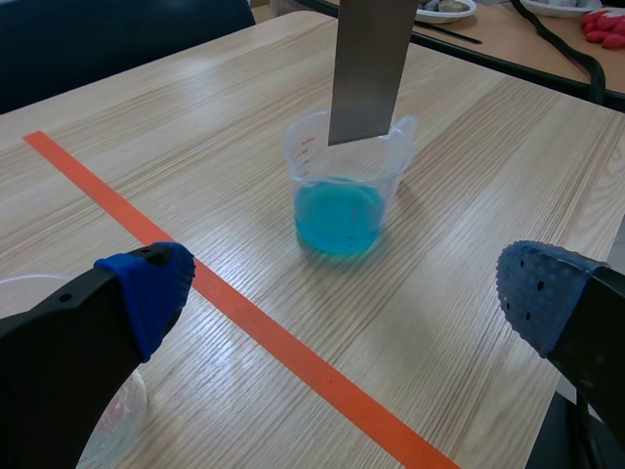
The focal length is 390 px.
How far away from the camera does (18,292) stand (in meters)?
0.188

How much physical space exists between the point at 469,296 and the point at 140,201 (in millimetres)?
296

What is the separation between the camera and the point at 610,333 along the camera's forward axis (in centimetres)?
8.1

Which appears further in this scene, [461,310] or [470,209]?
[470,209]

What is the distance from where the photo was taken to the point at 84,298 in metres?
0.073

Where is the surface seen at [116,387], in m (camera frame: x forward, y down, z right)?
(0.085, 0.032, -0.045)

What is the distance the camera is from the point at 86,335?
0.241 feet

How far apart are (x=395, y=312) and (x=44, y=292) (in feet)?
0.716

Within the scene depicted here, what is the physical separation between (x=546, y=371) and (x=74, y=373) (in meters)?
0.280

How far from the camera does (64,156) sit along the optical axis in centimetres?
39.1

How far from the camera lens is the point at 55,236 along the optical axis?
12.52 inches

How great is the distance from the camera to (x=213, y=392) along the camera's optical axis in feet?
0.784

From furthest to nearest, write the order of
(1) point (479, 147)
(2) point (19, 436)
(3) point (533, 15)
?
(3) point (533, 15) → (1) point (479, 147) → (2) point (19, 436)

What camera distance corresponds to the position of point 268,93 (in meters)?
0.494

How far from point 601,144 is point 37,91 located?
693 mm

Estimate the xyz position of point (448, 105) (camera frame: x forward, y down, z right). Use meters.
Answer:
(0.494, -0.178, 0.172)

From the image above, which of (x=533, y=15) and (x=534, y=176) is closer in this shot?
(x=534, y=176)

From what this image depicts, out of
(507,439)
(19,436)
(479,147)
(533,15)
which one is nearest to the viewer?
(19,436)

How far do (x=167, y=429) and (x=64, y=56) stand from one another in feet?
1.645

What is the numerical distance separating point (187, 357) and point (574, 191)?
0.394 meters

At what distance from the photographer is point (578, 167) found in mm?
415

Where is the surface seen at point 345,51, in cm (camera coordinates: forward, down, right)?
(20.3, -10.2, 1.6)

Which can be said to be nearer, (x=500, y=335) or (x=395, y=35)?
(x=395, y=35)
